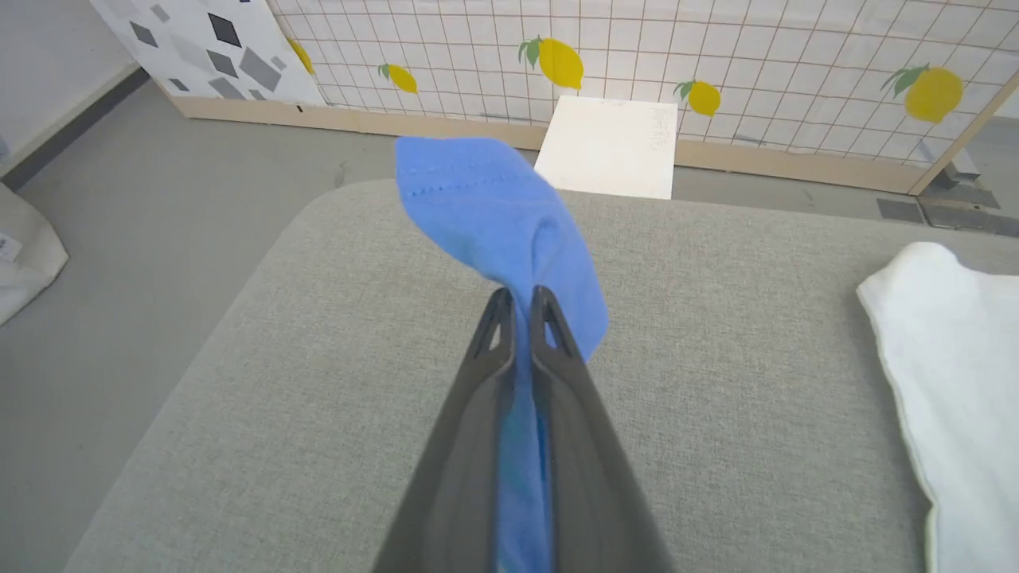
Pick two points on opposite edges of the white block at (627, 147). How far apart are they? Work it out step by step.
True size ≈ 22.1 cm
Opposite edges: (543, 141), (674, 151)
Size in the image = √((674 − 543)² + (151 − 141)²) = 131 px
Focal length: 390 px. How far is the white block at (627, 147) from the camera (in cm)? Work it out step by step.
Depth = focal length × true size ÷ size in the image = 390 × 22.1 ÷ 131 = 65.8 cm
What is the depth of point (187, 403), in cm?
25.0
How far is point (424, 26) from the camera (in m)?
0.718
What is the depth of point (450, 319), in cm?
25.0
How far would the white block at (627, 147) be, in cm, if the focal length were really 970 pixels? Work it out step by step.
Depth = focal length × true size ÷ size in the image = 970 × 22.1 ÷ 131 = 163.6 cm
